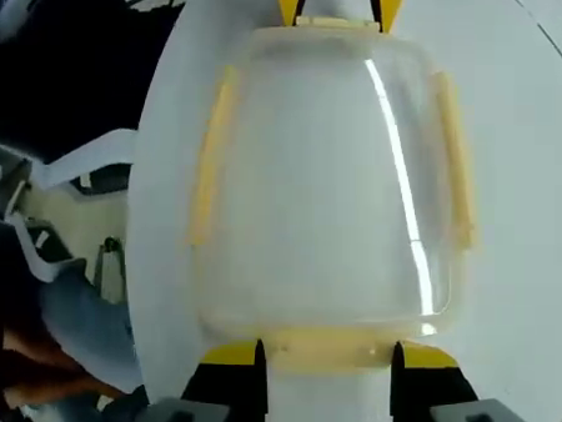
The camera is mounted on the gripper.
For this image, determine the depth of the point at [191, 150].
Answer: roughly 17.6 centimetres
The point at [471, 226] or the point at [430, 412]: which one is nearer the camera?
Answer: the point at [430, 412]
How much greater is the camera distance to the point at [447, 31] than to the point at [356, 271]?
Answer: roughly 4.7 centimetres
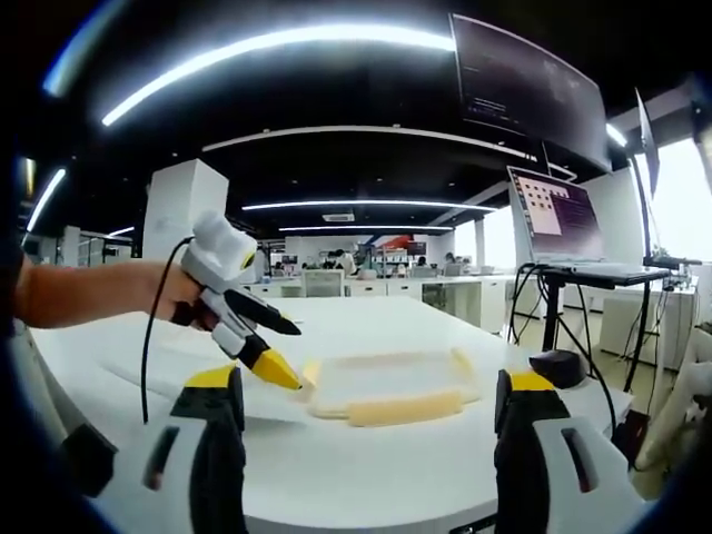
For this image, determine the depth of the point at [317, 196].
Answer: roughly 466.9 centimetres
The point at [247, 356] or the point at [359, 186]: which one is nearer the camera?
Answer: the point at [247, 356]
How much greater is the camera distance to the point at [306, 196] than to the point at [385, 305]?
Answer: roughly 369.9 centimetres
